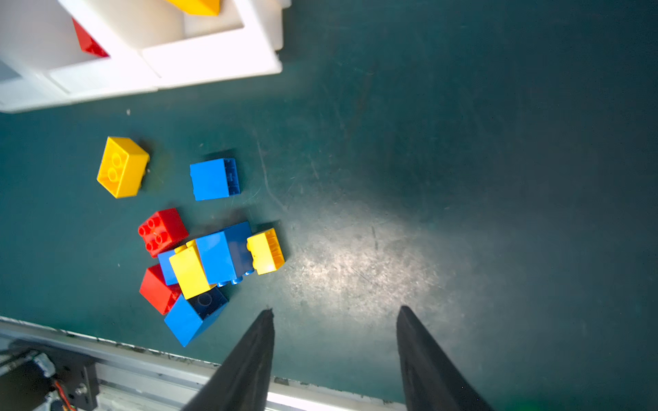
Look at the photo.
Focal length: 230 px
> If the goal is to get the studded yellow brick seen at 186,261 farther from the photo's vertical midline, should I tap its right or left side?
right
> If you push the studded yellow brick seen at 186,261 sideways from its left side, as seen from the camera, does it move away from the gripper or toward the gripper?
toward the gripper
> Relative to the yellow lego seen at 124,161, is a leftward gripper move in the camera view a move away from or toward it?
toward
